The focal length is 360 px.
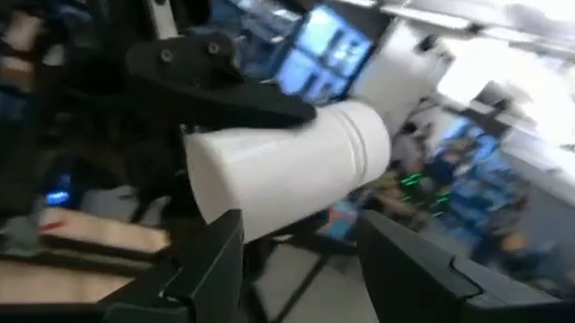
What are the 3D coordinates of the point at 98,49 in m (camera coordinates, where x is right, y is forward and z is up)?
(-0.083, 0.156, 0.049)

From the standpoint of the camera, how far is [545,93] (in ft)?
13.24

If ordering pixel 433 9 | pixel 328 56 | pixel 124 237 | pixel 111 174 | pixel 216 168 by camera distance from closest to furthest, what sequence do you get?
pixel 216 168, pixel 111 174, pixel 124 237, pixel 433 9, pixel 328 56

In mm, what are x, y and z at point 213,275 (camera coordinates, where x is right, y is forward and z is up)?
(-14, 68, -22)

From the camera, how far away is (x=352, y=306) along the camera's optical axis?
3.04 m

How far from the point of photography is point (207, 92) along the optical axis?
13.4cm

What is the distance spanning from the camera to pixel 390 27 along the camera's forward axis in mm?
4544

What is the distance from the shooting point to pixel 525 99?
410.5 cm

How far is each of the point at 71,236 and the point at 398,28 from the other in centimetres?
455.9

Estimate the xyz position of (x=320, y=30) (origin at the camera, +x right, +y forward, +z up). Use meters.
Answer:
(0.406, 4.658, 1.655)

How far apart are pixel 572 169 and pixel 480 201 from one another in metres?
0.93

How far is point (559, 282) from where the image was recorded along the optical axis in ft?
12.21

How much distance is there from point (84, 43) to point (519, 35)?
3559 mm

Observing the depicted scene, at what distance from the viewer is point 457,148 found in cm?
431.6

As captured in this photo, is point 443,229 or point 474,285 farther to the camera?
point 443,229

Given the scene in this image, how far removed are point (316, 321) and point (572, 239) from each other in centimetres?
298.3

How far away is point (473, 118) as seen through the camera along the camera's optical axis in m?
4.26

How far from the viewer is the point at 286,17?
4.49 m

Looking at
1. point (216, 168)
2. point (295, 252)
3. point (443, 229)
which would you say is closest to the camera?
point (216, 168)

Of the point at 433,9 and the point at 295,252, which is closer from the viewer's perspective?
the point at 295,252

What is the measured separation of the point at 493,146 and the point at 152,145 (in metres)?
4.66

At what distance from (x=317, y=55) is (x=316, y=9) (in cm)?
55.8

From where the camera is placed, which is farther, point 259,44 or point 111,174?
point 259,44
